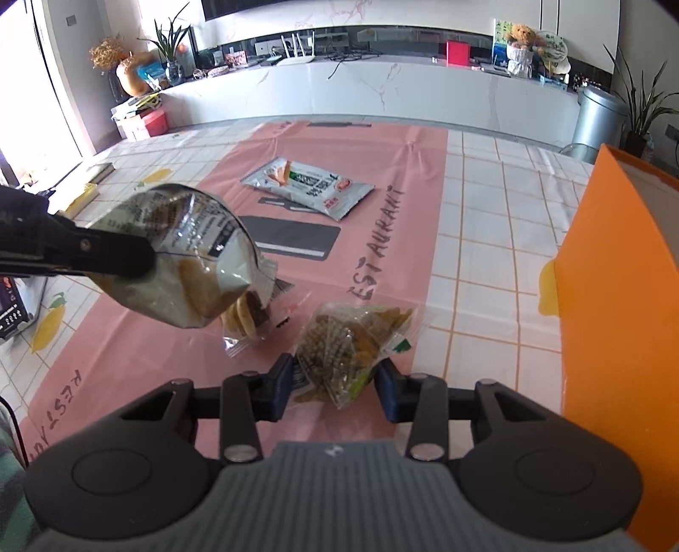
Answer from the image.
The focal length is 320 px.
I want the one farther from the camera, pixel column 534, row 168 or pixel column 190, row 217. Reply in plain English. Pixel column 534, row 168 is the farther one.
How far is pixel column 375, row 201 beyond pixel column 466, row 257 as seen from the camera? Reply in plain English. Just about 56mm.
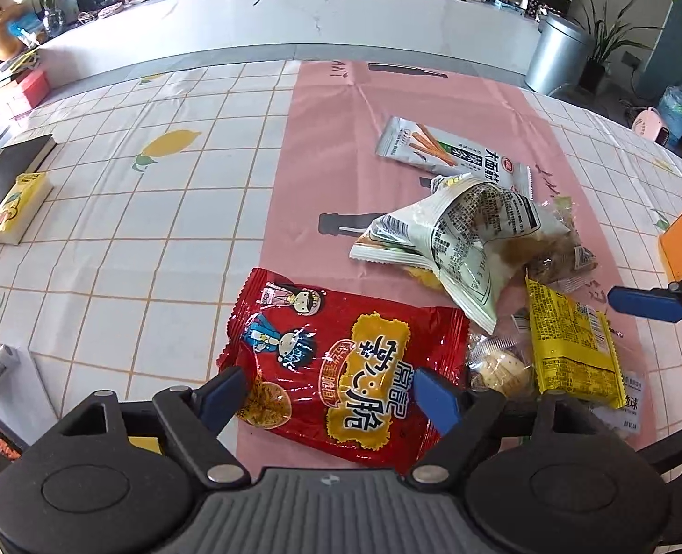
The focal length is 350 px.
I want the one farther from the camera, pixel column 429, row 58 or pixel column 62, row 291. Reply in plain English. Pixel column 429, row 58 is the farther one.
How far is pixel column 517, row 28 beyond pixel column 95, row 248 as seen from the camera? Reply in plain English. Just about 939mm.
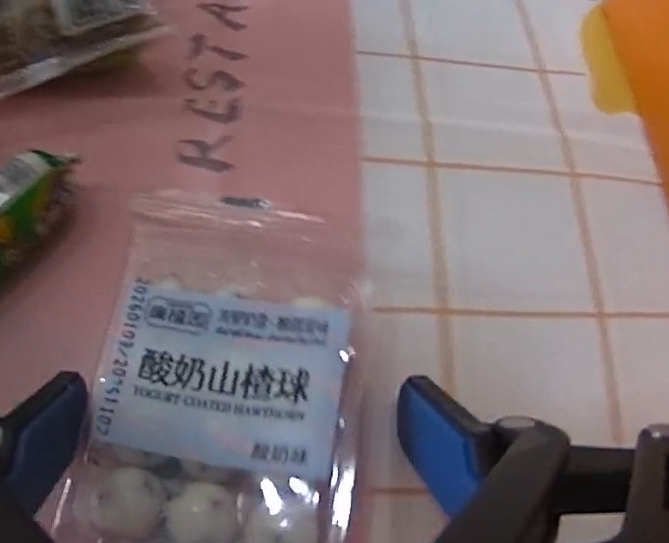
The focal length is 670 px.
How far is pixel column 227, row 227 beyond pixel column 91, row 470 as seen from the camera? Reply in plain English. Just about 49mm.
